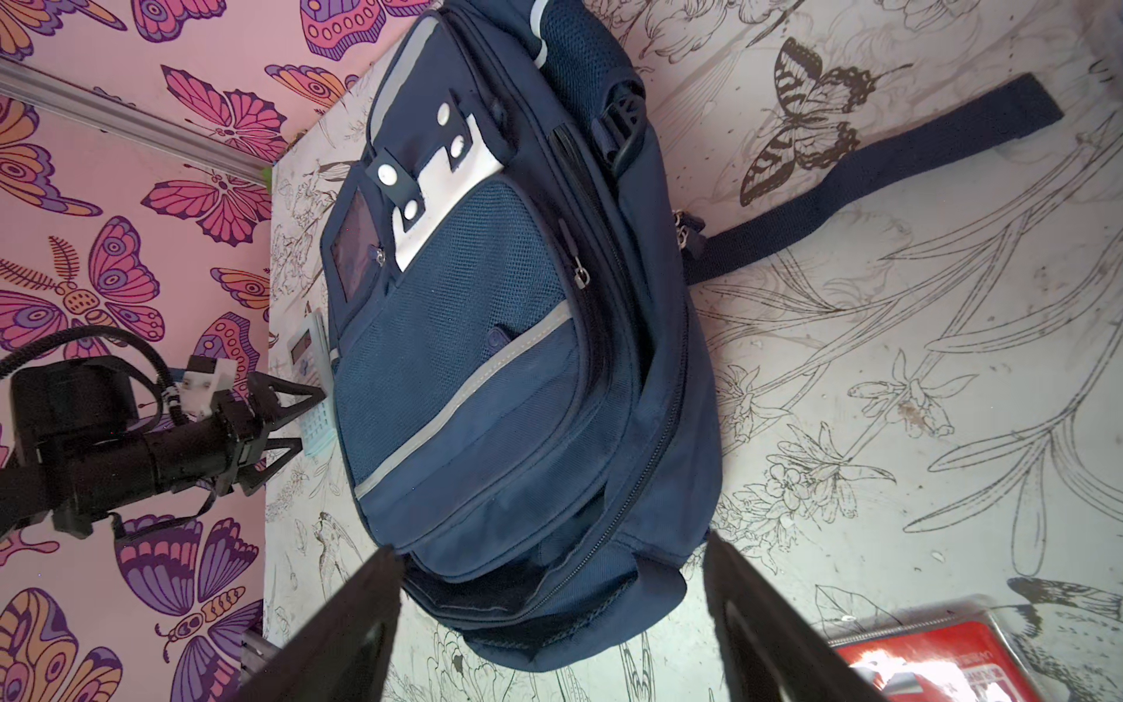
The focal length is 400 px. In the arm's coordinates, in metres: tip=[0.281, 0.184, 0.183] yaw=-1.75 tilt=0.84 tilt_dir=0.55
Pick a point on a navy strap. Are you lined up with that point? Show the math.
Navy strap: pixel (1003, 115)
Going straight down, the gripper lands at: (717, 477)
Gap right in the image ~ 0.124 m
Gap up in the image ~ 0.159 m
Image right, in the arm's axes = (cos(yaw), sin(yaw)) = (cos(-1.75), sin(-1.75)) = (-0.178, -0.984)
Image up, in the arm's axes = (-sin(yaw), cos(yaw)) = (0.984, -0.178)
Move = gap right * image right + gap up * image up = 0.124 * (-0.178, -0.984) + 0.159 * (0.984, -0.178) = (0.134, -0.150) m
Target = tip + move = (0.281, 0.184) + (0.134, -0.150) = (0.415, 0.034) m
Distance to move = sqrt(0.134**2 + (-0.150)**2) = 0.201 m
Lined up (within 0.02 m)? 0.201 >= 0.02, so no
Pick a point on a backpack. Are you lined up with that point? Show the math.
Backpack: pixel (528, 403)
Going straight down, the gripper lands at: (717, 477)
Gap right in the image ~ -0.075 m
Gap up in the image ~ 0.036 m
Image right, in the arm's axes = (cos(yaw), sin(yaw)) = (cos(-1.75), sin(-1.75)) = (-0.178, -0.984)
Image up, in the arm's axes = (-sin(yaw), cos(yaw)) = (0.984, -0.178)
Move = gap right * image right + gap up * image up = -0.075 * (-0.178, -0.984) + 0.036 * (0.984, -0.178) = (0.049, 0.067) m
Target = tip + move = (0.281, 0.184) + (0.049, 0.067) = (0.330, 0.251) m
Distance to move = sqrt(0.049**2 + 0.067**2) = 0.083 m
Lined up (within 0.02 m)? 0.083 >= 0.02, so no
